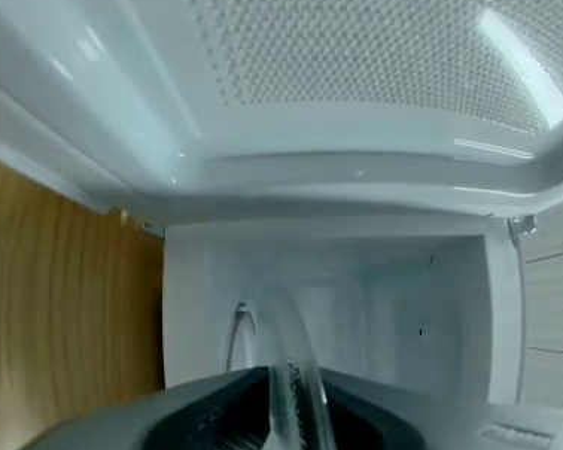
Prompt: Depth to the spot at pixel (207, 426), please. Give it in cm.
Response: 5.0 cm

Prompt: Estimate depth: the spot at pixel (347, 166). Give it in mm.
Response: 69 mm

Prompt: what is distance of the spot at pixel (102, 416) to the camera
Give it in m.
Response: 0.043 m

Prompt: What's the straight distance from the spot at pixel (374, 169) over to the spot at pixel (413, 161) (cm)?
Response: 1.5 cm

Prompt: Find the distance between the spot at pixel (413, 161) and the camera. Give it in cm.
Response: 6.9 cm

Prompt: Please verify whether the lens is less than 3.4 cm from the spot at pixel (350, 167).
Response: no

